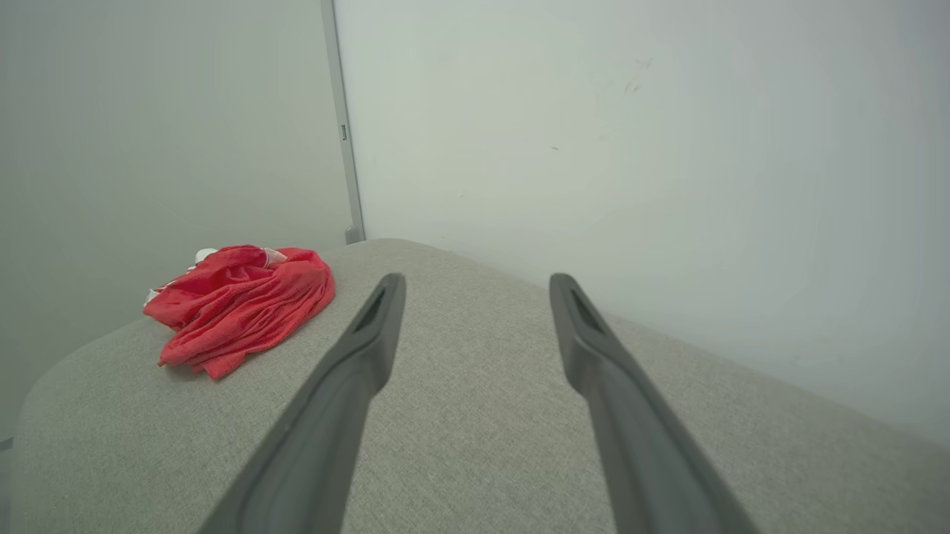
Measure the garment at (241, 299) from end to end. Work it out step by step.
True size ≈ 19.6 cm
Opposite edges: (164, 346), (317, 254)
Apparent size = √((317 - 164)² + (346 - 254)²) = 179 px
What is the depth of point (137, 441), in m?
0.271
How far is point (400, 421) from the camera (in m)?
0.277
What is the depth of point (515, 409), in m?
0.288
